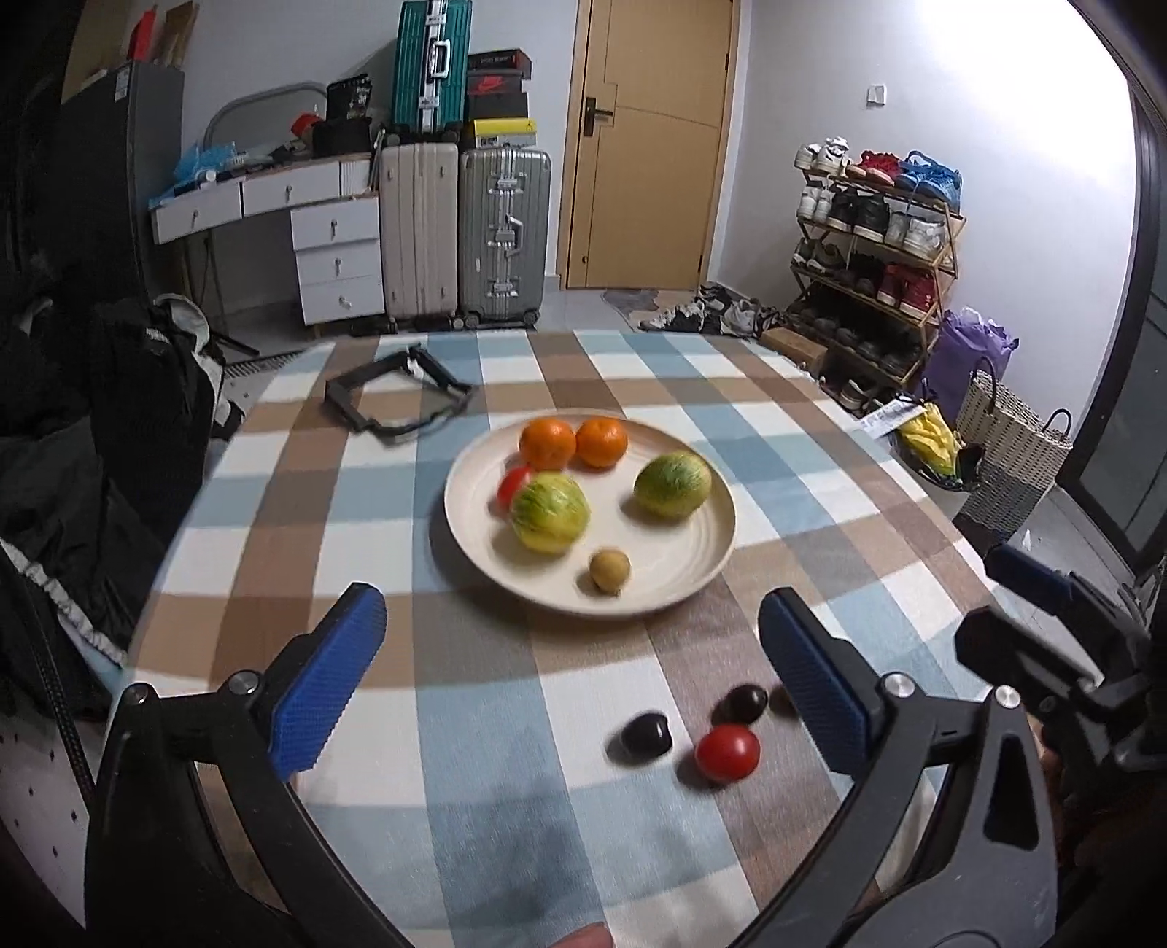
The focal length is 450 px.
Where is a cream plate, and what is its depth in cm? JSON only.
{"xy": [675, 558], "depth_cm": 32.3}
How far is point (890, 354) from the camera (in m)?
1.442
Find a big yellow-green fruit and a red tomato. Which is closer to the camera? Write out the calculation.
Big yellow-green fruit: at (548, 511), depth ≈ 28.7 cm
Red tomato: at (727, 755), depth ≈ 18.1 cm
Comparison: 18.1 < 28.7
Answer: red tomato
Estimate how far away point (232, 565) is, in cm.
27.2
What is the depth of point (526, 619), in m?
0.278
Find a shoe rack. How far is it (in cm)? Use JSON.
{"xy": [889, 254], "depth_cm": 136.5}
